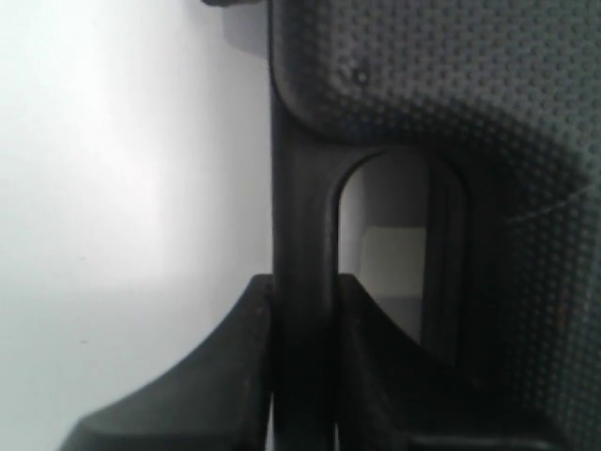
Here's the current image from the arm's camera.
### Using depth, how far is the point at x=456, y=129 from the point at x=408, y=132, in meters? Reply in plain English.
In the real scene, the point at x=456, y=129 and the point at x=408, y=132 are separated by 0.008m, point to point.

### Which is the more faraway one, the point at x=408, y=132 or the point at x=16, y=96? Reply in plain English.
Of the point at x=408, y=132 and the point at x=16, y=96, the one farther from the camera is the point at x=16, y=96.

### Compare the depth of the point at x=416, y=211 and the point at x=456, y=129. Which is farther? Reply in plain English.
Comparing how far the point at x=416, y=211 and the point at x=456, y=129 are from the camera, the farther is the point at x=416, y=211.

